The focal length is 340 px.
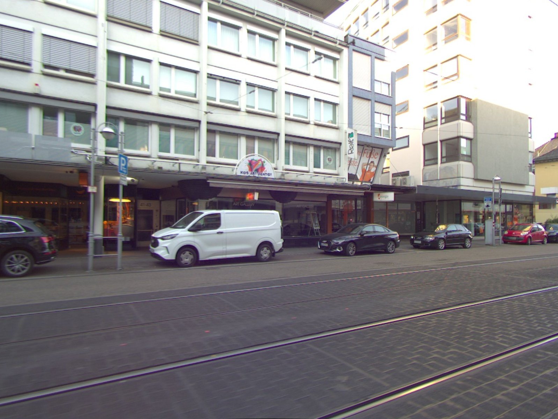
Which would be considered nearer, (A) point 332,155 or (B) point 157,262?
(B) point 157,262

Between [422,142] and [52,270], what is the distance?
97.5ft

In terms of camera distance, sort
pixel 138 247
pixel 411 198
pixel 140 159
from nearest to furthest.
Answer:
pixel 140 159, pixel 138 247, pixel 411 198

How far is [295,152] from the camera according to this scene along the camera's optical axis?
20.1 metres

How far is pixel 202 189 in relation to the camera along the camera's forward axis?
52.3 feet

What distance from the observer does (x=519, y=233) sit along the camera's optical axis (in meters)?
24.3

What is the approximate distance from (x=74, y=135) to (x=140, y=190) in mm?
5839

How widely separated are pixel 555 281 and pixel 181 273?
9.42 meters

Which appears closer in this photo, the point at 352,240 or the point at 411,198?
the point at 352,240

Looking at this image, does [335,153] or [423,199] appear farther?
[423,199]

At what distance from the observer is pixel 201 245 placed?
12.0m

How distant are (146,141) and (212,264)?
277 inches

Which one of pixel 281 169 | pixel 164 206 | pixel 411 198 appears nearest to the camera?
pixel 281 169

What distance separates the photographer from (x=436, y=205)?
106 ft

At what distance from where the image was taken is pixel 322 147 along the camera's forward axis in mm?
21180

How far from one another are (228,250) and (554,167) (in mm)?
47769

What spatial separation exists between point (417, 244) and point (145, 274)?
53.0 feet

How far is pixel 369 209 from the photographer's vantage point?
25.1 meters

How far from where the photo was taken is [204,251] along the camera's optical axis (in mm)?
12017

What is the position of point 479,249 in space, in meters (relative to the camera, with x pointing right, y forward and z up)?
(10.62, 18.44, -2.02)

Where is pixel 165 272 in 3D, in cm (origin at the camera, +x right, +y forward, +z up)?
(-342, 1027, -182)

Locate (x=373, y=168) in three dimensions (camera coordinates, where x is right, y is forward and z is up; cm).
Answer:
(668, 2458, 282)

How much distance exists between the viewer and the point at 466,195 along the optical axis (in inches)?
994
